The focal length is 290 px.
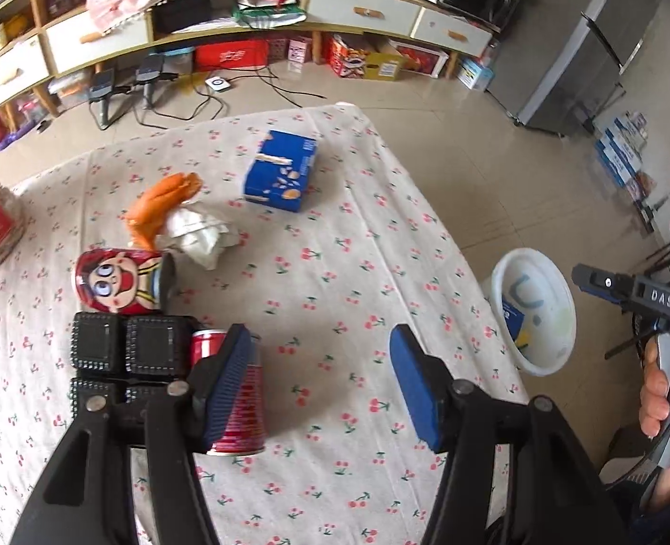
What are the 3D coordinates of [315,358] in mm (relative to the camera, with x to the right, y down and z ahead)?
(-16, 72, 239)

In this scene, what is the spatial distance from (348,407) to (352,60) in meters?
1.162

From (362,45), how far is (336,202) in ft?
3.506

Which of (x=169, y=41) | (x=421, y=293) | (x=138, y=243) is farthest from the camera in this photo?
(x=169, y=41)

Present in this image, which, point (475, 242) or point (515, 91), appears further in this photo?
point (515, 91)

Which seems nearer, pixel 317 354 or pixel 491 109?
pixel 317 354

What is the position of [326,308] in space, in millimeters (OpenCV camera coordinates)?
(-8, 32, 259)

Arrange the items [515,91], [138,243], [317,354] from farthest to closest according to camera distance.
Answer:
[515,91]
[317,354]
[138,243]

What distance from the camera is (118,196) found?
0.248 metres

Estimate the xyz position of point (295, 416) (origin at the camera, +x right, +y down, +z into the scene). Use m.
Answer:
(-0.030, 0.117, 0.215)

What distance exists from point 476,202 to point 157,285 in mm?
916

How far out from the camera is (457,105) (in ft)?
3.709

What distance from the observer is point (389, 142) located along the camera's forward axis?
865 millimetres

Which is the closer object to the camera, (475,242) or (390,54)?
(475,242)

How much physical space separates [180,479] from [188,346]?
0.552 feet

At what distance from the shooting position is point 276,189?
10.55 inches

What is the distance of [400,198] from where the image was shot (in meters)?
0.340

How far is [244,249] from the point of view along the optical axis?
263 millimetres

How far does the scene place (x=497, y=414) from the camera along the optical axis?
70mm

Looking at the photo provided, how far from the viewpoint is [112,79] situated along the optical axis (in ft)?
1.948

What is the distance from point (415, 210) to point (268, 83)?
0.873m

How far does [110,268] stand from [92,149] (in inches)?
31.78

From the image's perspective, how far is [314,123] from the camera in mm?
348
